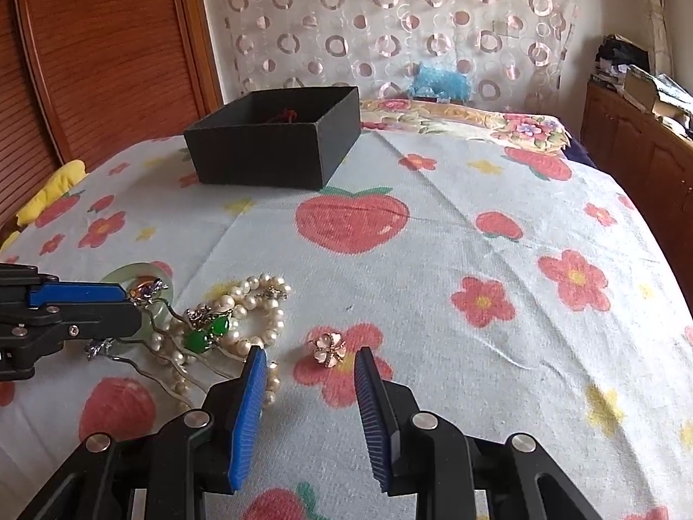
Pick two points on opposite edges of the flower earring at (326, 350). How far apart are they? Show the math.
Actual size ≈ 1.6 cm
Edges: (313, 357), (344, 342)
Size in pixels = √((344 − 313)² + (357 − 342)²) = 34 px
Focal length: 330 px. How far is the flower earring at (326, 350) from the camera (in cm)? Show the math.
Depth = focal length × actual size ÷ size in pixels = 330 × 1.6 ÷ 34 = 15.5 cm
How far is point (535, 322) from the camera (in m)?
0.143
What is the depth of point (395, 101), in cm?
125.8
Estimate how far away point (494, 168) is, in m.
0.262
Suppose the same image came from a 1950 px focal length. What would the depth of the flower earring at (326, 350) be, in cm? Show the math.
Depth = focal length × actual size ÷ size in pixels = 1950 × 1.6 ÷ 34 = 91.8 cm
